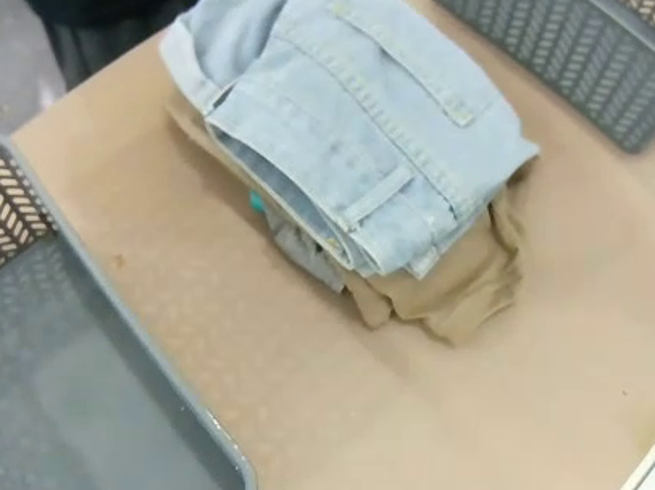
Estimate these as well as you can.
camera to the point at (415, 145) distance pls Roughly 15.1 in from the viewpoint.
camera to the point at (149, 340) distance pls Roughly 11.8 in from the viewpoint.
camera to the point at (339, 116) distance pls Roughly 15.3 in from the viewpoint.
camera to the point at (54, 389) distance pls Roughly 15.8 in from the viewpoint.
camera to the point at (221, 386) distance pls Roughly 16.3 in from the viewpoint.
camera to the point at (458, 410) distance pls Roughly 16.2 in from the viewpoint.
